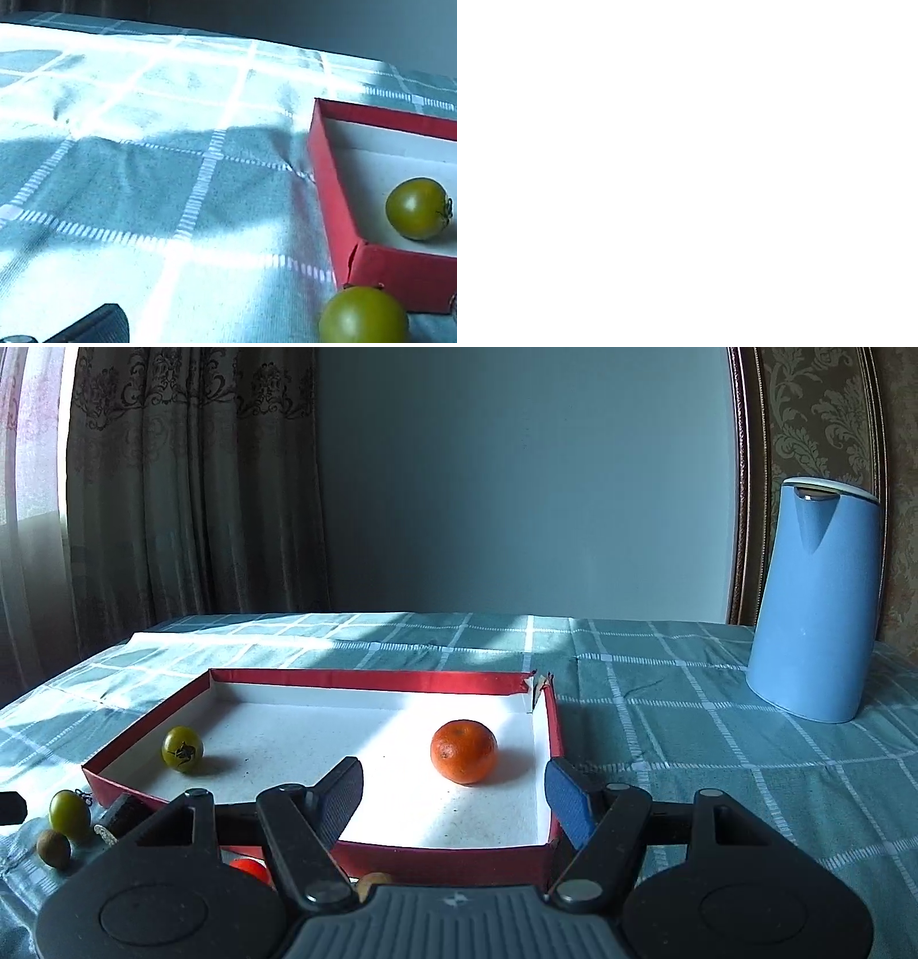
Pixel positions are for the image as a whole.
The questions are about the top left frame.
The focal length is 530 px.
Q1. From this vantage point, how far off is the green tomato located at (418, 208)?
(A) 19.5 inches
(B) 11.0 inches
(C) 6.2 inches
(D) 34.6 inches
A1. (B) 11.0 inches

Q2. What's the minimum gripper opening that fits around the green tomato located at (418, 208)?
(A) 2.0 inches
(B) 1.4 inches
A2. (B) 1.4 inches

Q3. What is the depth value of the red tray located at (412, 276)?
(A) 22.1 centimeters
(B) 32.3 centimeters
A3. (A) 22.1 centimeters

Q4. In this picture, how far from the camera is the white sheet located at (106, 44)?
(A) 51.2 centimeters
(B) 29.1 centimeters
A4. (A) 51.2 centimeters

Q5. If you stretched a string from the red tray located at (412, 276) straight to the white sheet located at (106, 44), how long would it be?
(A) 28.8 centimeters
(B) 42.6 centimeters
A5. (B) 42.6 centimeters

